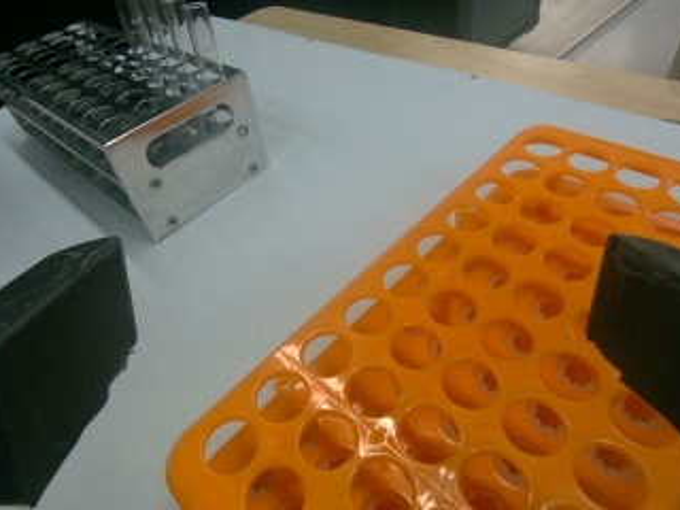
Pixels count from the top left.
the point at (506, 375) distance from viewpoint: 0.154 m
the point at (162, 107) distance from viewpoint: 0.270 m
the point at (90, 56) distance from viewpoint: 0.346 m
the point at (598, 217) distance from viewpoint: 0.198 m
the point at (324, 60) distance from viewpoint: 0.462 m
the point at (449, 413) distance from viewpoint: 0.147 m
